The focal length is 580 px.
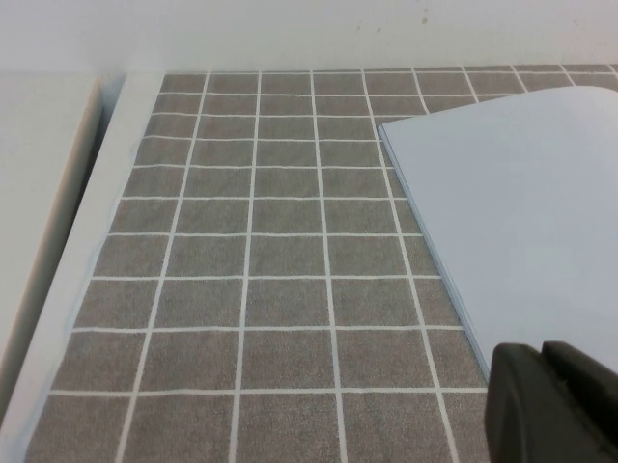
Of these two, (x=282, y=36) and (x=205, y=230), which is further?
(x=282, y=36)

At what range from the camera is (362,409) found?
0.920 ft

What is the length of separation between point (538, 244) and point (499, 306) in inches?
2.40

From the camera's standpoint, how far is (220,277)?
34.8 cm

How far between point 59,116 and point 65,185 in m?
0.10

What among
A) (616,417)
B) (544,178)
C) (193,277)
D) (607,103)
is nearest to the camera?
(616,417)

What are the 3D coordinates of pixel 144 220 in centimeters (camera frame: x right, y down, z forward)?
(-10.7, -1.3, 38.7)

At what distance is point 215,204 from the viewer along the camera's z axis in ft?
1.32

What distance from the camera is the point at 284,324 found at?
32.0cm

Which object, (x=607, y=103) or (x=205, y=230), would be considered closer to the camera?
(x=205, y=230)

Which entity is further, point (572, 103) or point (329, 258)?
point (572, 103)

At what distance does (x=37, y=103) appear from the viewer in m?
0.51

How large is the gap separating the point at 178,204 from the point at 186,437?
0.590 ft

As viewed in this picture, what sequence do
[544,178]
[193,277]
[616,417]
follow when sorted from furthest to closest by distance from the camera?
[544,178], [193,277], [616,417]

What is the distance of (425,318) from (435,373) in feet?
0.12

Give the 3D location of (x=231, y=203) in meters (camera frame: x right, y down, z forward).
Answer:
(-0.051, -0.026, 0.404)

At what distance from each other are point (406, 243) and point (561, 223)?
0.10 metres

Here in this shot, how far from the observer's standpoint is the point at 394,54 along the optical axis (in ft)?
1.87

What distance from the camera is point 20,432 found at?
269 mm

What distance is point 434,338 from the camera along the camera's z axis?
0.32m

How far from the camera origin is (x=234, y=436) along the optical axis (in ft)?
0.88

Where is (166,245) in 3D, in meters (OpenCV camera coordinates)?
(-0.088, 0.003, 0.369)

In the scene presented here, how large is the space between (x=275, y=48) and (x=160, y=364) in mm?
357
